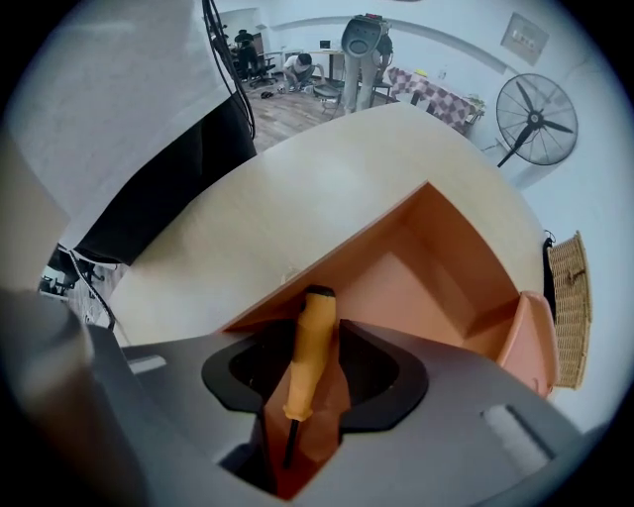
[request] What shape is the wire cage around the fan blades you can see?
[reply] Round
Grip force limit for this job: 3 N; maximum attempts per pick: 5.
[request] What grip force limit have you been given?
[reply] 3 N
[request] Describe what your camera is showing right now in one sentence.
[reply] Your gripper is over an orange bin on a pale table, with a yellow-handled tool between the jaws, and people and a wall fan are visible in the room behind.
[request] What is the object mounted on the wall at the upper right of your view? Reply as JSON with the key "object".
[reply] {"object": "fan"}
[request] For the log: distance between the screwdriver @ x=309, y=347 and the box floor @ x=417, y=288? Roughly is fine.
[reply] 10 cm
